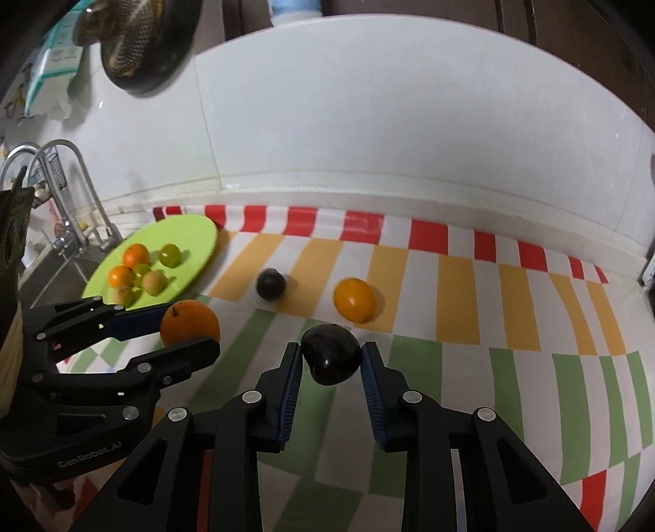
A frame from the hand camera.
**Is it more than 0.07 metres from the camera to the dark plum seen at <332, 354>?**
Yes

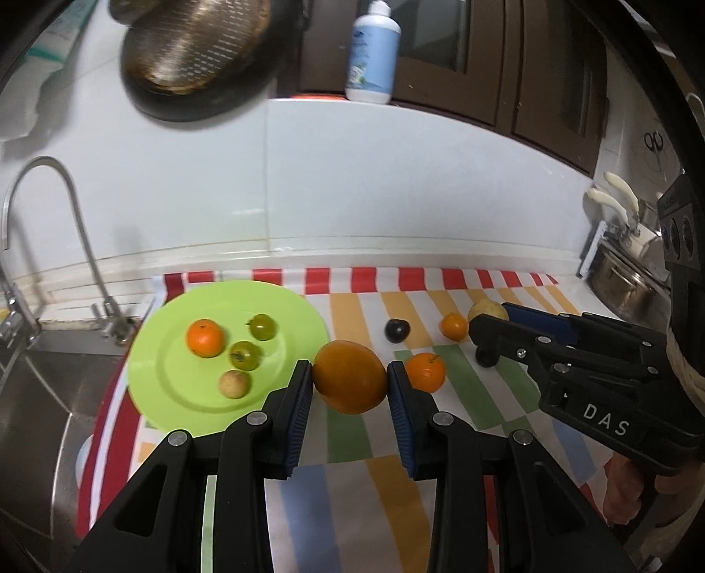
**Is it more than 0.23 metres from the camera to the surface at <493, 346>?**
No

